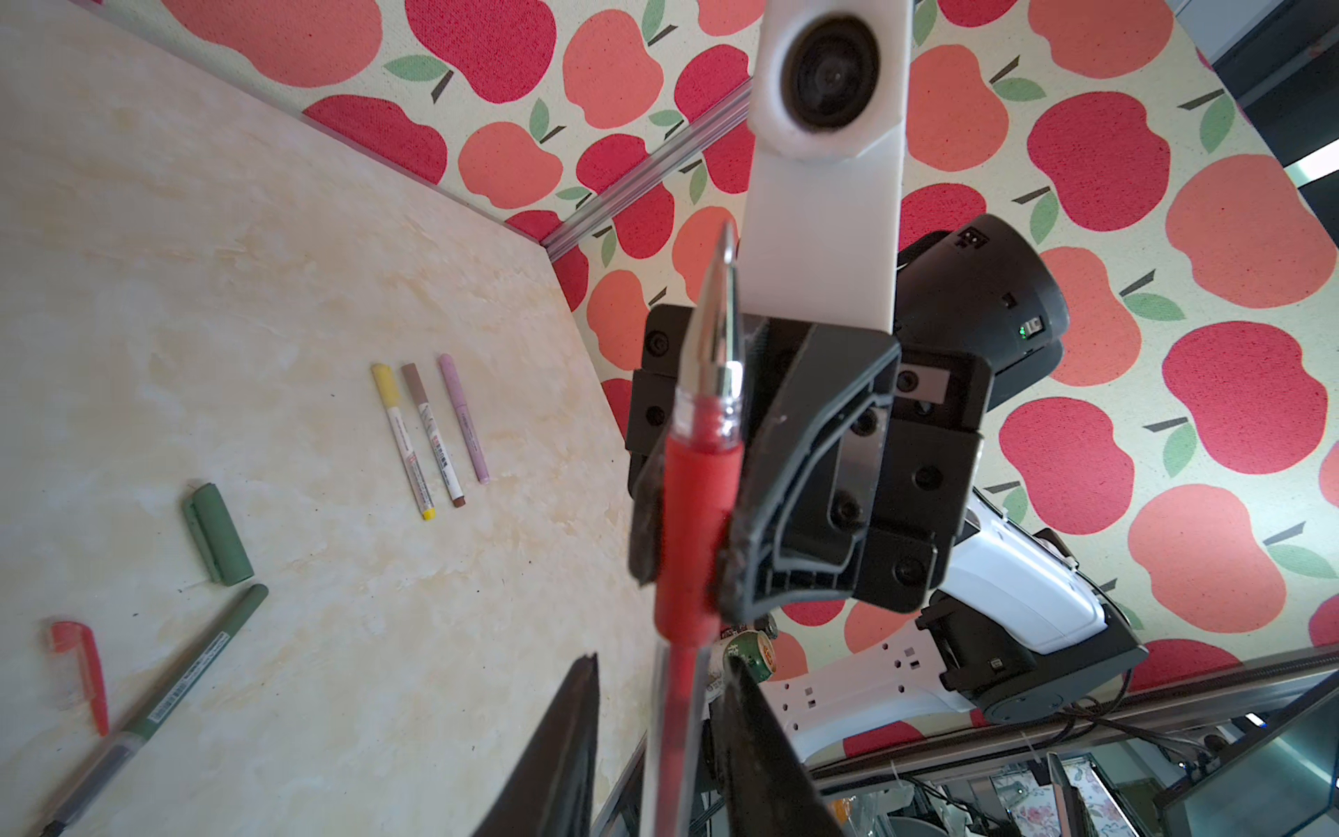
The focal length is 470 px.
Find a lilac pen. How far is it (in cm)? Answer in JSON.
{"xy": [443, 361], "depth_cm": 50.6}
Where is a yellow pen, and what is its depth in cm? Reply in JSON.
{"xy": [388, 388], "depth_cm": 42.5}
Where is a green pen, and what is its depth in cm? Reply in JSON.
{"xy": [132, 736], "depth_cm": 21.6}
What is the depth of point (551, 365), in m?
0.718
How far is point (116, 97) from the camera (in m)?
0.335
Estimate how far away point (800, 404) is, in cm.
8.9
